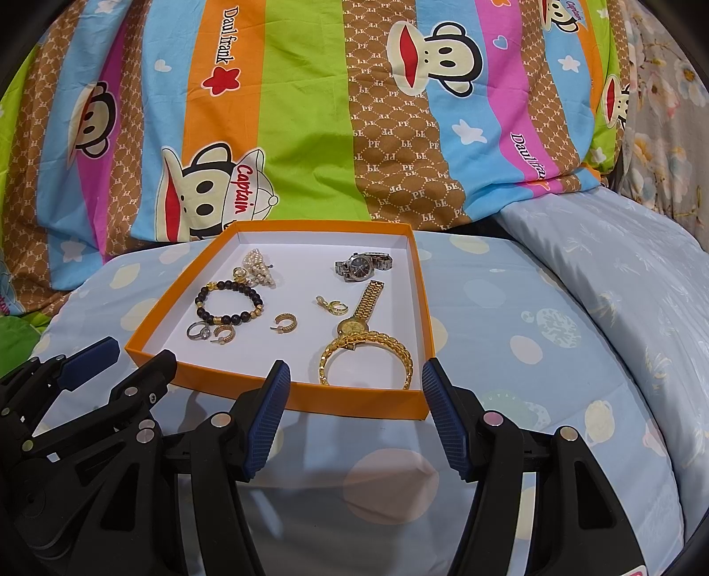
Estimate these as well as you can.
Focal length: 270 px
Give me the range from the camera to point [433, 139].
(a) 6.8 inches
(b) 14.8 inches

b

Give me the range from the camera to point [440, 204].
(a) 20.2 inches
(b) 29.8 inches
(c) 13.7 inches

c

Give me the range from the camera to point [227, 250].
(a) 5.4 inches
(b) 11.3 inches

b

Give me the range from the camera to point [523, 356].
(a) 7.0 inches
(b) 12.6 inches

a

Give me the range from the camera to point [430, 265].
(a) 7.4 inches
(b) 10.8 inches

b

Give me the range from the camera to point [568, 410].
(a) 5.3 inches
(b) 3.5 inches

a

